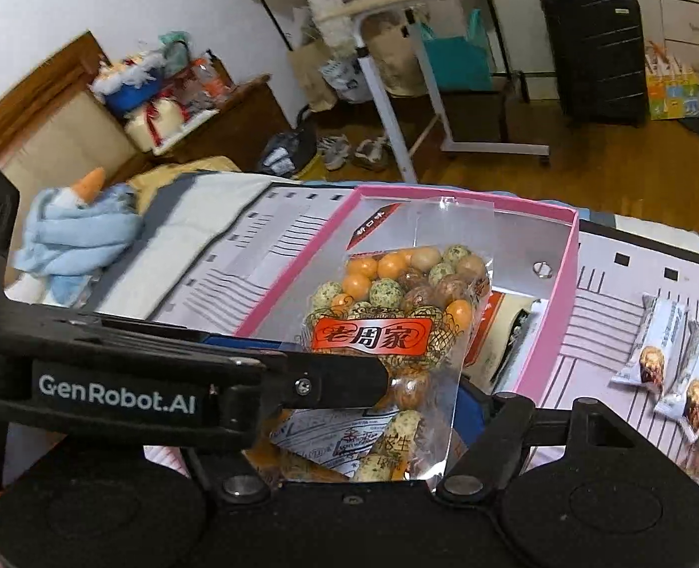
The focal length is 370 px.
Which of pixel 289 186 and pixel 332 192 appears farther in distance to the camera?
pixel 289 186

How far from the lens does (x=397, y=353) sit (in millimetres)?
124

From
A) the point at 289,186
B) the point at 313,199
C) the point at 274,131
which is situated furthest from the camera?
the point at 274,131

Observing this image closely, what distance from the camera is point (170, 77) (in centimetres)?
106.9

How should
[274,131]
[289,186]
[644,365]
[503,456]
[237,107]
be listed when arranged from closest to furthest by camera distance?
1. [503,456]
2. [644,365]
3. [289,186]
4. [237,107]
5. [274,131]

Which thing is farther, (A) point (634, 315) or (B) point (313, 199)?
(B) point (313, 199)

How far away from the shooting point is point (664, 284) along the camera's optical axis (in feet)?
0.826

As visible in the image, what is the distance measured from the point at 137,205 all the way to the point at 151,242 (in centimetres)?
24.1

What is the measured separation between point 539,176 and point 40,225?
1.390 meters

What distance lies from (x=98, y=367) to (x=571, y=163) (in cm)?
129.0

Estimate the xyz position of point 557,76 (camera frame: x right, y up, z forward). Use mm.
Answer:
(759, 768, 1056)

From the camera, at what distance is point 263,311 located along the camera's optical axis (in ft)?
0.986

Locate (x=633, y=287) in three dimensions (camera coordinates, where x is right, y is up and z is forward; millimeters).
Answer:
(258, -2, 267)

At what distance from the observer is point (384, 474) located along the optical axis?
10.8 cm

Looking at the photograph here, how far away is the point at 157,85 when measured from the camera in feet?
3.255

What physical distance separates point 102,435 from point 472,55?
143.4 cm

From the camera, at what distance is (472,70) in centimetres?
114.9

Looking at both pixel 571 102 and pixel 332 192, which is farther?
pixel 571 102

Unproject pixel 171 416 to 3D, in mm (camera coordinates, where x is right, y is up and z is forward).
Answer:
(-37, -27, 68)

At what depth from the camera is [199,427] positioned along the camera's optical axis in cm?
7.2

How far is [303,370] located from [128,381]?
5.5 centimetres

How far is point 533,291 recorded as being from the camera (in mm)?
304

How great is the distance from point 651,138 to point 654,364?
4.195ft
